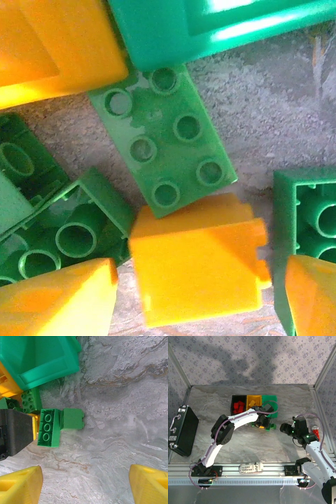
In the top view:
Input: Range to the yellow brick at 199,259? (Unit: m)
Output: 0.085 metres
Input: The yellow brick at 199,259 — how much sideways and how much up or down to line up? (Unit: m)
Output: 0.000 metres left, then 0.010 metres up
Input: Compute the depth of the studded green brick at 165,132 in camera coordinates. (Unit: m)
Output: 0.088 metres
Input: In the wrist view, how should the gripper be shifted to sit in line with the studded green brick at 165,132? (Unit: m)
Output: 0.011 metres left, then 0.044 metres up
